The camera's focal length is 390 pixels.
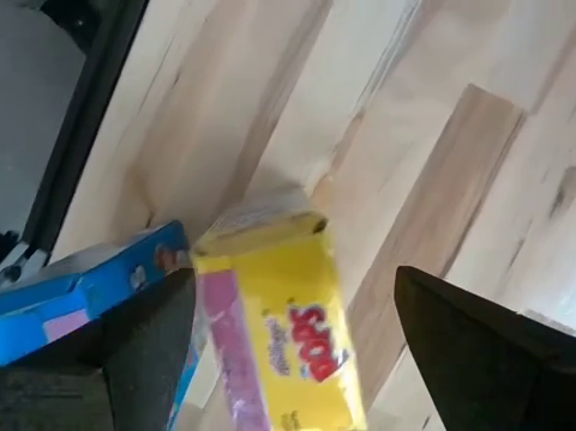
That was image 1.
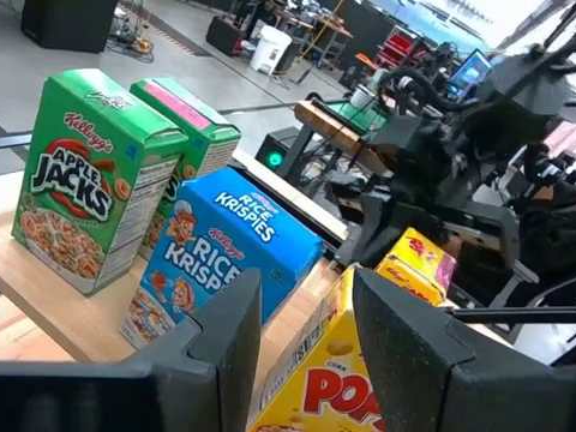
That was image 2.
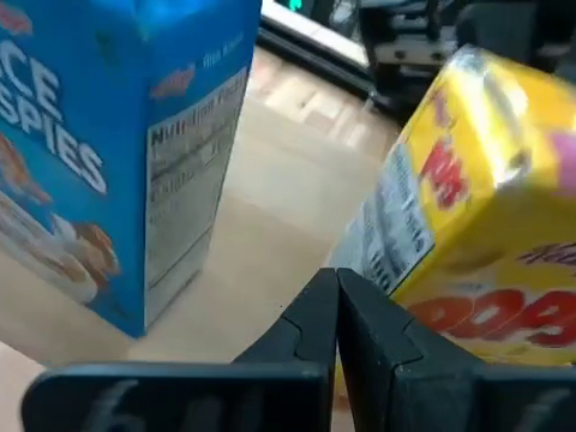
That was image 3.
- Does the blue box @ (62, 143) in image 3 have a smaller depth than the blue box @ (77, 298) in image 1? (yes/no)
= Yes.
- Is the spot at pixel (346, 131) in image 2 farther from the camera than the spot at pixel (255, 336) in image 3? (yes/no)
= Yes.
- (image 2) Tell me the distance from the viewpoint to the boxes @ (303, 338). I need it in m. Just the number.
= 0.209
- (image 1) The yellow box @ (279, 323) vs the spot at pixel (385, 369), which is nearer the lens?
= yellow box @ (279, 323)
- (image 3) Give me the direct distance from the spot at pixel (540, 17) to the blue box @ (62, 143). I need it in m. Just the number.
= 0.167
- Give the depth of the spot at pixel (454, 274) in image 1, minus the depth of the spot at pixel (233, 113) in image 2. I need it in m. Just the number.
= -3.345
